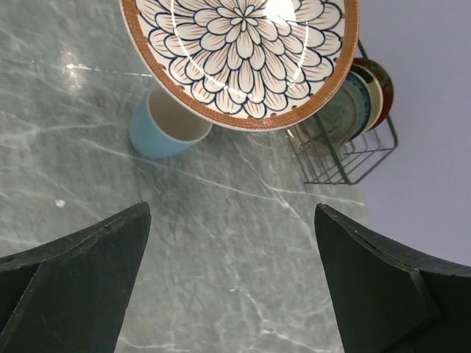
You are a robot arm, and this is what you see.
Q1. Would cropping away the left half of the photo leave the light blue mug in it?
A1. no

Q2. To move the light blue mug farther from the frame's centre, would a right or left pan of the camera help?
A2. right

